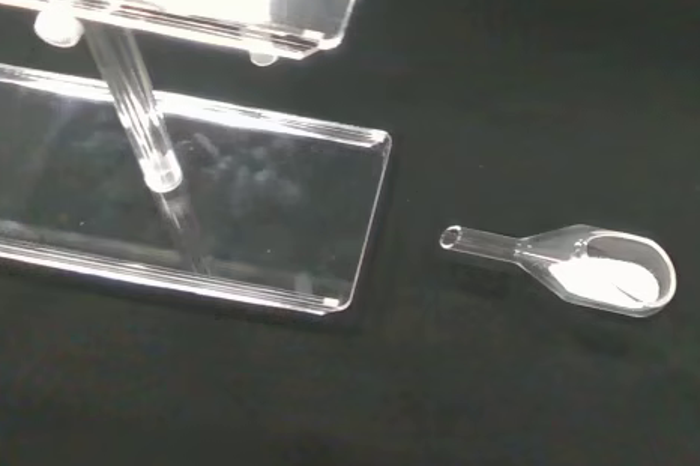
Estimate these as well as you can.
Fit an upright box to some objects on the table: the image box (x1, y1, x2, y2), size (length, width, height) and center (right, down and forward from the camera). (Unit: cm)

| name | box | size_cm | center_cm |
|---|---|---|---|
| glass weighing scoop | [440, 224, 676, 317] | [10.5, 3.1, 2.3] | [9.4, 1.2, 41.2] |

